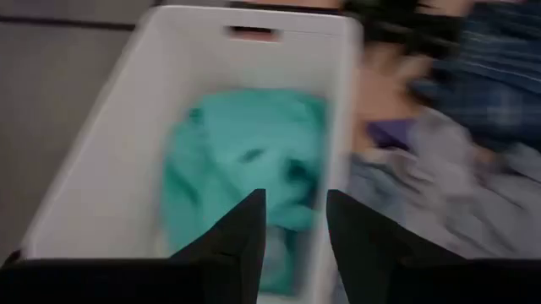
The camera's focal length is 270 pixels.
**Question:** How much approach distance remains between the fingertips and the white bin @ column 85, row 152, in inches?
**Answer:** 7.9 inches

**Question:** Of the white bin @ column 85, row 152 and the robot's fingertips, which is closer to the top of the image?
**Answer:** the white bin @ column 85, row 152

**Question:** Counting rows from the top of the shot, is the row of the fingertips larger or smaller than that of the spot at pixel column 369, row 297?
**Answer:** smaller

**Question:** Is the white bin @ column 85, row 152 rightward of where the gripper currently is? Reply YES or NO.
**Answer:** NO

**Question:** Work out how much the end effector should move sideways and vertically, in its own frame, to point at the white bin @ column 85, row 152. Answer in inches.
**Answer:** 9.0 inches left / 2.0 inches down

